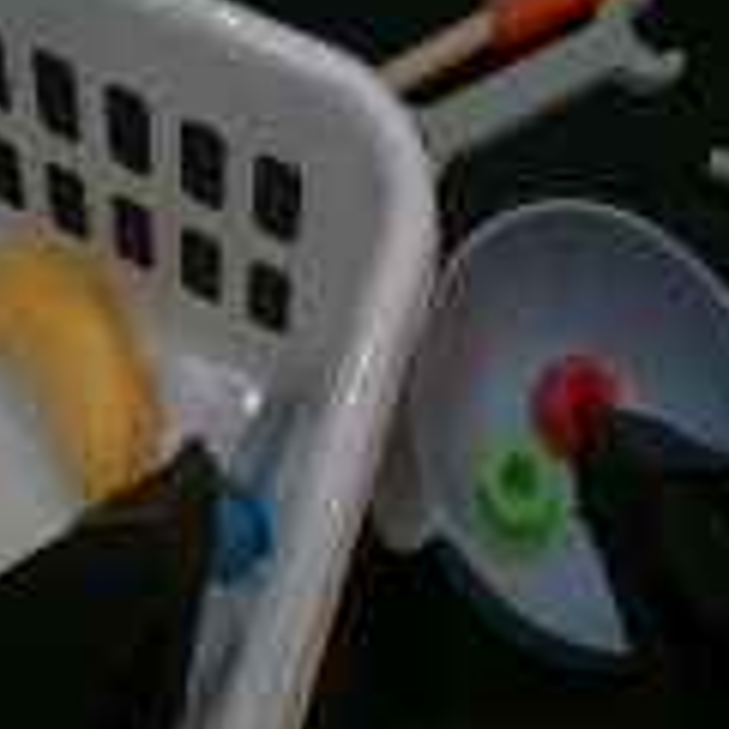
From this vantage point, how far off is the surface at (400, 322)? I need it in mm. approx. 225 mm
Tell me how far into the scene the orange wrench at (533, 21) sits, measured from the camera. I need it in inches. approx. 15.7 in
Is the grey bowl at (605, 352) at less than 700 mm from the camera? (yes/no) yes
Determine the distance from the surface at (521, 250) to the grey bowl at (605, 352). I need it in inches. approx. 1.8 in
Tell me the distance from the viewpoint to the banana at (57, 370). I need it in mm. approx. 312 mm
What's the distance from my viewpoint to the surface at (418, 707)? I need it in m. approx. 0.310 m
